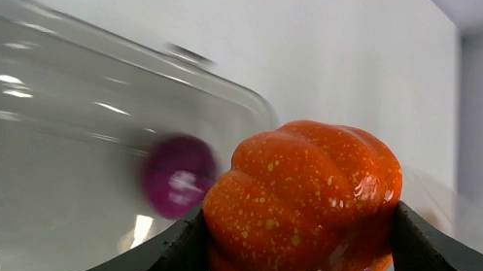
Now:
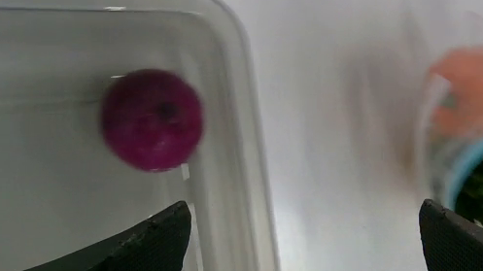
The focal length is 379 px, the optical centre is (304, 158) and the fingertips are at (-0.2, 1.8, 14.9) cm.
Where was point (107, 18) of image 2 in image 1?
[202, 97]
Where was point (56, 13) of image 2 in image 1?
[173, 82]
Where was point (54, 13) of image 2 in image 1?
[172, 82]
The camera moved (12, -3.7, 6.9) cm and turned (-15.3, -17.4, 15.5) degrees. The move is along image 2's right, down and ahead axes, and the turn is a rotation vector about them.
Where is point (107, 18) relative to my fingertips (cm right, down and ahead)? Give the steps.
Same point in image 1: (202, 97)
Lens distortion: small
With the camera's turn undone = (202, 97) rotated by (15.3, 17.4, -15.5) degrees = (289, 7)
Parallax in x = 289 - 107 = 182 px
Pixels from centre = 289 - 304 = -15 px
Depth = (focal length × move right - pixels from centre × move ahead) / parallax = (379 × 12 - (-15) × 6.9) / 182 = (4548 - (-103.5)) / 182 = 4651.5 / 182 = 25.6 cm
Right of the camera = (x - centre x) × depth / focal length = (107 - 304) × 25.6 / 379 = -13.3 cm
Down from the camera = (y - centre y) × depth / focal length = (18 - 158) × 25.6 / 379 = -9.5 cm
Offset = (right, down, depth) - fingertips = (-13.3, -9.5, 25.6) - (-0.2, 1.8, 14.9) = (-13.1, -11.3, 10.7) cm
Would the fingertips close on that exact spot? no
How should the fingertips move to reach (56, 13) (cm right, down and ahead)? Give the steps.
Same point in image 1: (173, 82)
Lens distortion: small
With the camera's turn undone = (173, 82) rotated by (15.3, 17.4, -15.5) degrees = (258, 2)
Parallax in x = 258 - 56 = 202 px
Pixels from centre = 258 - 304 = -46 px
Depth = (focal length × move right - pixels from centre × move ahead) / parallax = (379 × 12 - (-46) × 6.9) / 202 = (4548 - (-317.4)) / 202 = 4865.4 / 202 = 24.1 cm
Right of the camera = (x - centre x) × depth / focal length = (56 - 304) × 24.1 / 379 = -15.8 cm
Down from the camera = (y - centre y) × depth / focal length = (13 - 158) × 24.1 / 379 = -9.2 cm
Offset = (right, down, depth) - fingertips = (-15.8, -9.2, 24.1) - (-0.2, 1.8, 14.9) = (-15.6, -11.0, 9.2) cm
Would the fingertips close on that exact spot? no
